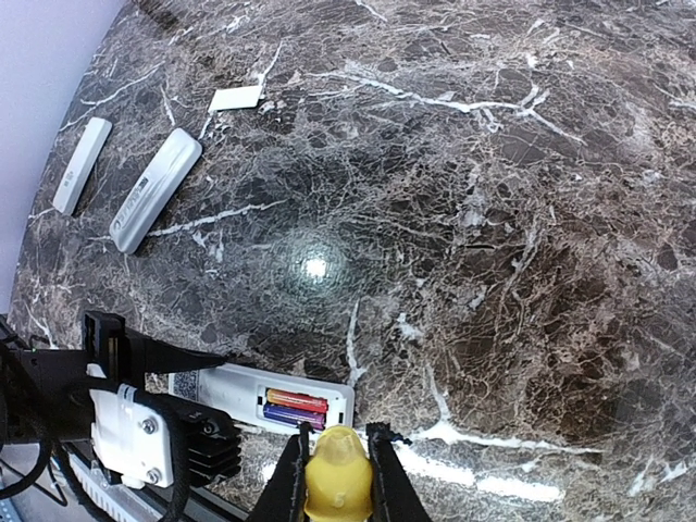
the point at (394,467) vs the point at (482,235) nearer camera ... point at (394,467)
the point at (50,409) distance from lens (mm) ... 145
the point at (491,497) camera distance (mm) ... 182
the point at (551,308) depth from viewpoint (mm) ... 194
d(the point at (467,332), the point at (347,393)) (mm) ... 81
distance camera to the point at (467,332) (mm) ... 211
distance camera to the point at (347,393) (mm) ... 216
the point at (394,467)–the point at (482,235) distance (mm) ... 175
